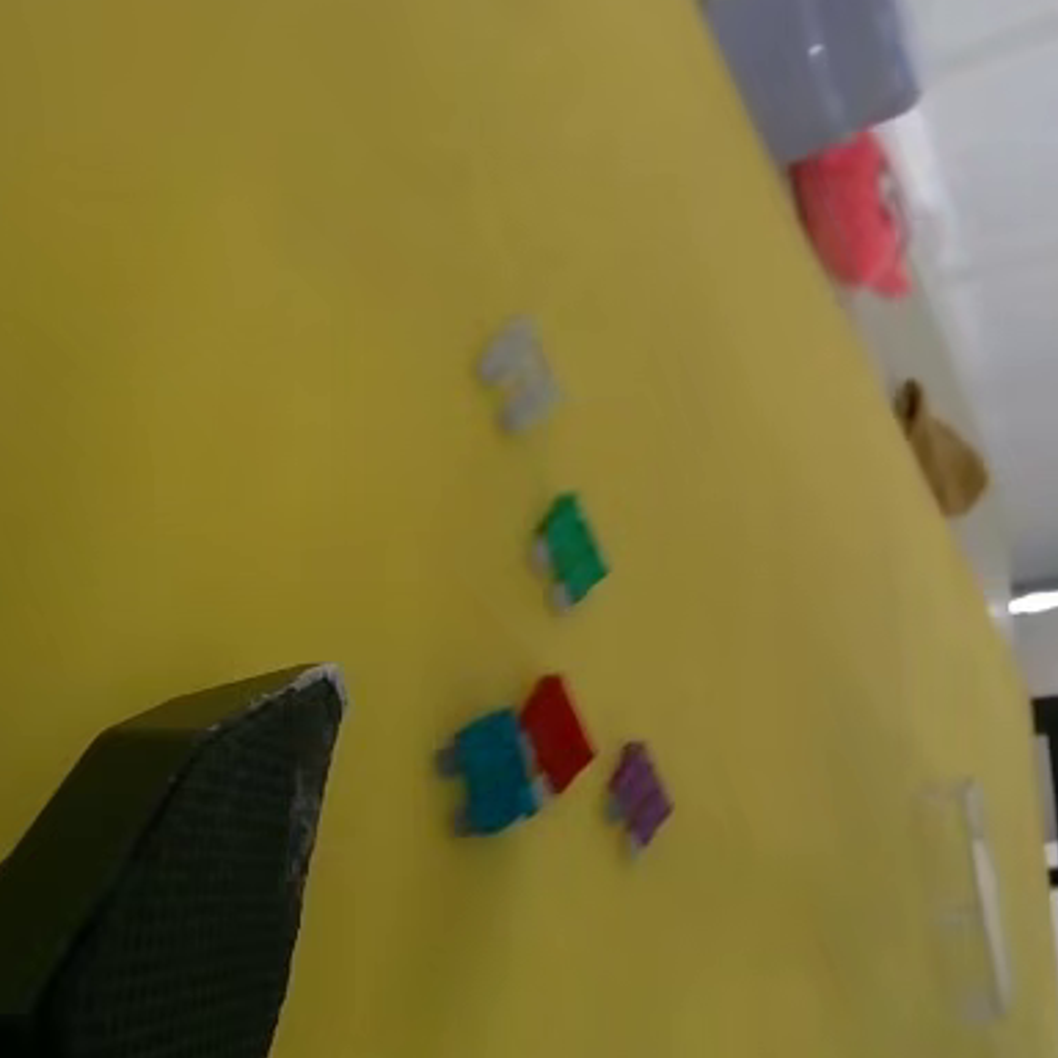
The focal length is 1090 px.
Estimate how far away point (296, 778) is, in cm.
8.6
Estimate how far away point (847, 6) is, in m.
0.411
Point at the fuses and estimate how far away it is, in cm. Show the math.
Position in the image: (552, 742)
Opposite edges: (535, 689), (573, 777)
Size in the image = √((573 - 535)² + (777 - 689)²) = 96 px
Physical size ≈ 1.8 cm
Distance = focal length × physical size / size in the image = 1090 × 1.8 / 96 = 20.4 cm
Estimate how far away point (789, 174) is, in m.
0.468
